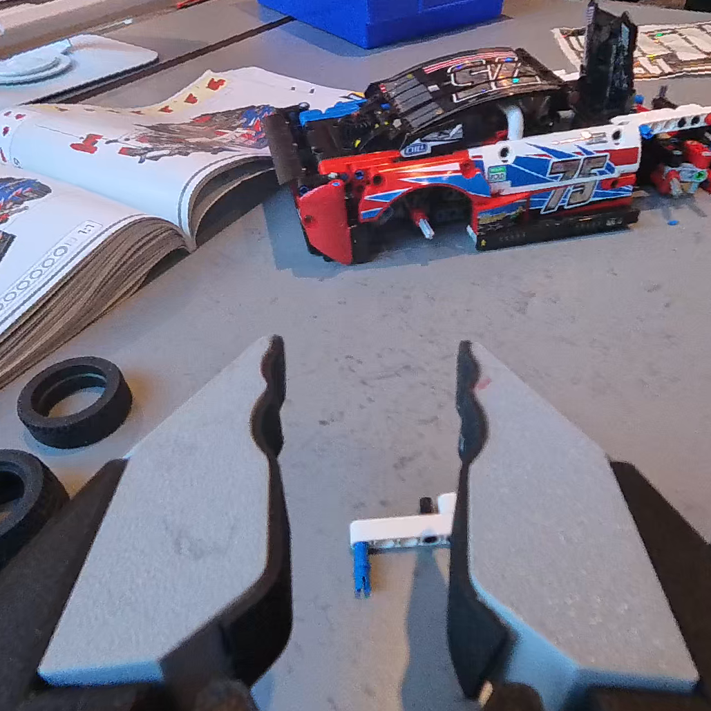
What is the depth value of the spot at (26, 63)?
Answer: The spot at (26, 63) sits 23.7 inches from the camera.
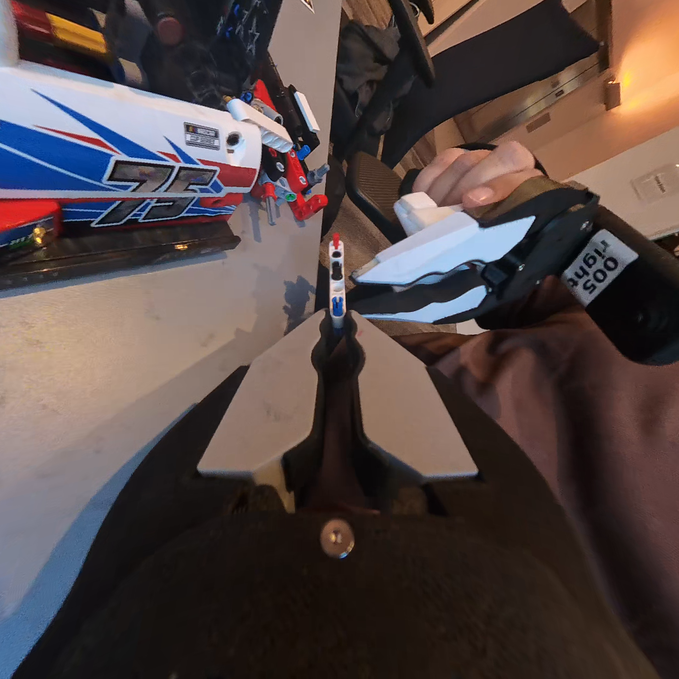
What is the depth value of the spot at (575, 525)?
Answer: The spot at (575, 525) sits 6.9 inches from the camera.
